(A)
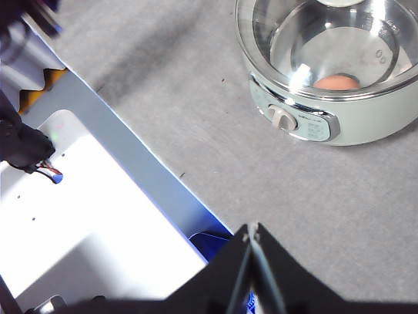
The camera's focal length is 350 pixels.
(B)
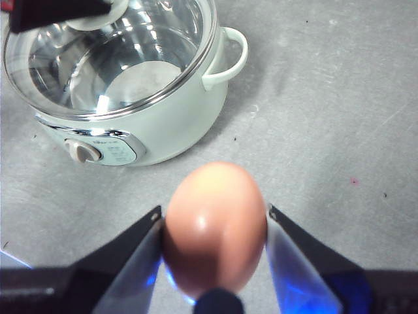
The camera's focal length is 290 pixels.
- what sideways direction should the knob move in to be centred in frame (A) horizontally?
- Left.
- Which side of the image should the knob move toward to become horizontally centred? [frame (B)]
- Right.
